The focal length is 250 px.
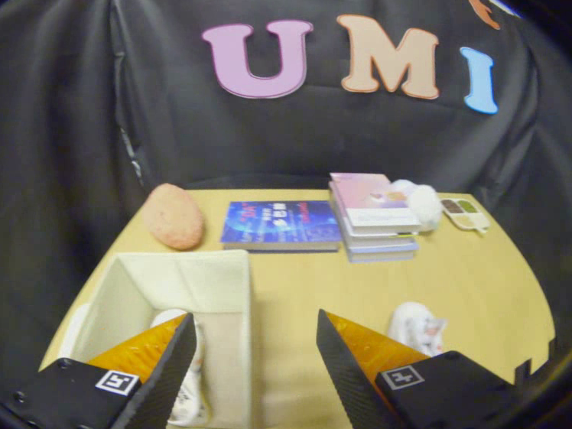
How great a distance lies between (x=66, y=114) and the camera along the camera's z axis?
1.499 ft

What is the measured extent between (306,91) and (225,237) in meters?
0.535

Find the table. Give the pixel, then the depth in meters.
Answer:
[376,282], 0.455 meters

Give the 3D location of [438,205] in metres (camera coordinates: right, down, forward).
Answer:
(0.375, -0.029, 0.533)

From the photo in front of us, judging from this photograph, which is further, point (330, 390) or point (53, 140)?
point (53, 140)

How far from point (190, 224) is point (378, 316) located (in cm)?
43.5

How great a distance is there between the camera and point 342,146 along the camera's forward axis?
767mm

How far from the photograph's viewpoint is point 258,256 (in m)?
0.507

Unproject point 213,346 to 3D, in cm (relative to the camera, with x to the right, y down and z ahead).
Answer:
(-10.8, 23.6, 33.0)

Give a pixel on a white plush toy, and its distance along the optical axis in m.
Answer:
[423,203], 0.534 m

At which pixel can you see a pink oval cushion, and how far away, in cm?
[173,216], 51.1 cm

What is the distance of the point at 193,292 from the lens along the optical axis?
1.140 ft

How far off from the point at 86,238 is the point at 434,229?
1099 millimetres

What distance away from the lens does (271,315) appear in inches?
15.23

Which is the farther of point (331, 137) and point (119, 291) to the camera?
point (331, 137)

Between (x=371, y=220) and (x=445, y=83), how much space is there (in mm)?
662

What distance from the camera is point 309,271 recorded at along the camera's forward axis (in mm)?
481

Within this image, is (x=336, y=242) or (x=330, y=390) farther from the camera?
(x=336, y=242)

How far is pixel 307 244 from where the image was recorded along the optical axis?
51.3 centimetres

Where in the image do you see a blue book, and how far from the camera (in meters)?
(283,225), 0.543 meters

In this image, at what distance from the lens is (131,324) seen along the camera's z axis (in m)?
0.303

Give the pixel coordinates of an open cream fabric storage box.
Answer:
(215, 286)

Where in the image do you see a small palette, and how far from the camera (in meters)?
(464, 213), 0.630 meters
